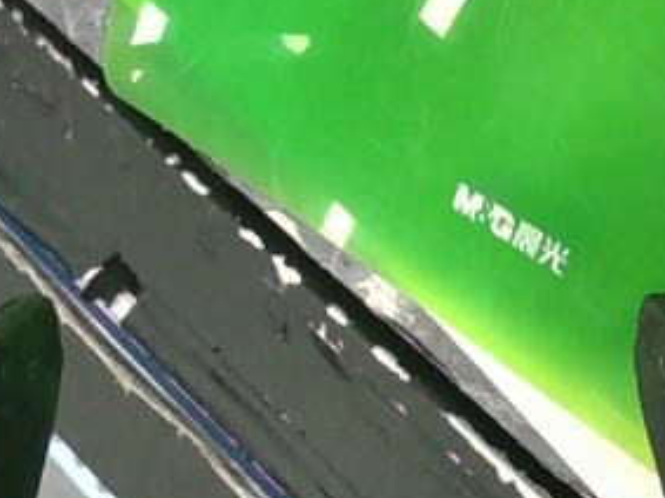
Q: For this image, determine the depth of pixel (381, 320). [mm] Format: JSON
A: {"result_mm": 233}
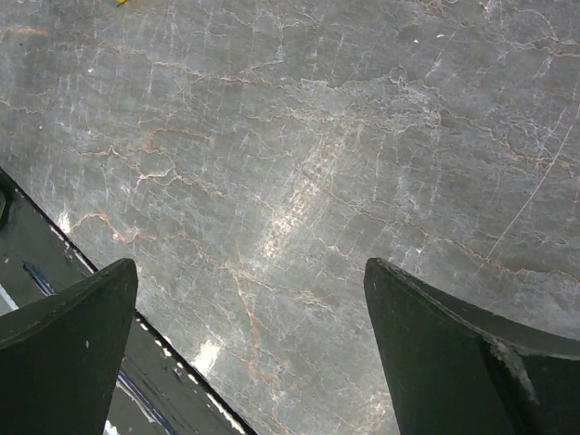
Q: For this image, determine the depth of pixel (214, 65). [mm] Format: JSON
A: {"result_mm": 313}
